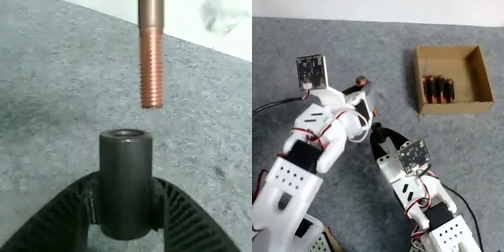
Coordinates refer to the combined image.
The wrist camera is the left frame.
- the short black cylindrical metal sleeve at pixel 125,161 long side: 3.9 cm
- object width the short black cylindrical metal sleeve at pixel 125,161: 1.9 cm
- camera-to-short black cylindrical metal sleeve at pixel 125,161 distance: 11.0 cm
